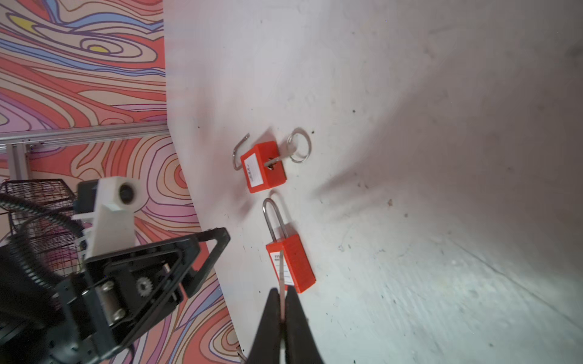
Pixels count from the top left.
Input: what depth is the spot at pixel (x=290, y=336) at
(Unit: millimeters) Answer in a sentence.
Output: The spot at pixel (x=290, y=336) sits 66 millimeters from the camera.
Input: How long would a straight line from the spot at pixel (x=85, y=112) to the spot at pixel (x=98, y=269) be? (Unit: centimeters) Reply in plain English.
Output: Straight-line distance, the spot at pixel (x=85, y=112) to the spot at pixel (x=98, y=269): 66.4 centimeters.
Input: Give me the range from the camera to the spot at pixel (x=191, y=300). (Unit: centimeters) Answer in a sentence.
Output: Relative to the camera, the spot at pixel (x=191, y=300) sits at a depth of 60.6 centimeters.
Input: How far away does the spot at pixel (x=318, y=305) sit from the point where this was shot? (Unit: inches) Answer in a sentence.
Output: The spot at pixel (x=318, y=305) appears at a camera distance of 7.7 inches.
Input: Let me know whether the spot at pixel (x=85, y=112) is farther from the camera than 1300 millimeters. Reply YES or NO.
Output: NO
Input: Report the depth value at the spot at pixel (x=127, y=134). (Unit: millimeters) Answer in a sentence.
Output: From the viewpoint of this photo, the spot at pixel (x=127, y=134) is 685 millimeters away.
